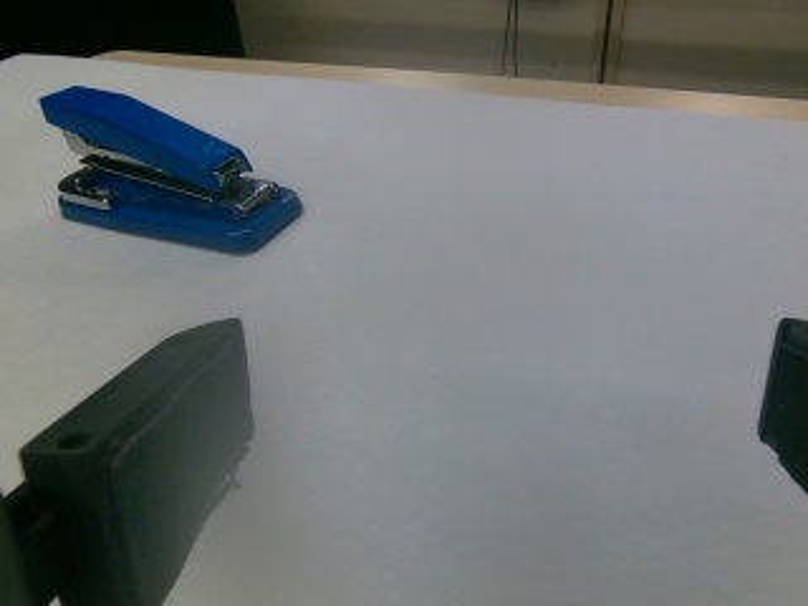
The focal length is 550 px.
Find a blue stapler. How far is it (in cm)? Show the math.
Position in the image: (162, 188)
Endpoints: (154, 235), (178, 122)
Span in the image = sqrt((178 - 154)**2 + (235 - 122)**2) = 116 px
Real span ~ 5.7 cm
Distance from the camera = focal length * real span / span in the image = 550 * 5.7 / 116 = 27.0 cm
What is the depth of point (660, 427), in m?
0.174
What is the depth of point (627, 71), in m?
1.384
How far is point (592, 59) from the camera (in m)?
1.391
